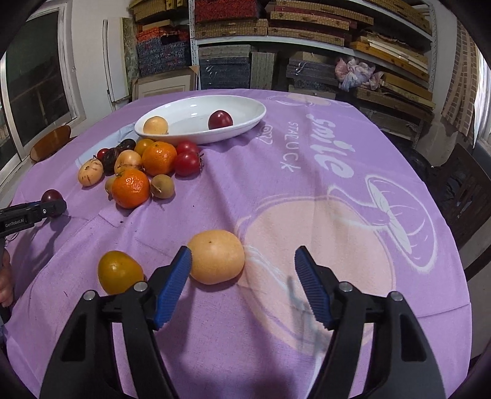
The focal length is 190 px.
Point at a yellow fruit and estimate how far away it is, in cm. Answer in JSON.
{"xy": [218, 257], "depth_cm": 12.3}
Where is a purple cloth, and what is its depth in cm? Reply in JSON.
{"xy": [316, 178], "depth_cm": 22.2}
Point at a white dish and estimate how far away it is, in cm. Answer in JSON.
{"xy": [186, 117], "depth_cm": 38.4}
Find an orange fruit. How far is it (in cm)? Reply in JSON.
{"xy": [159, 157], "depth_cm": 21.2}
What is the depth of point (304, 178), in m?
0.23
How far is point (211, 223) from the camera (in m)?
0.18
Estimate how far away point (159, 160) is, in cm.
21.2
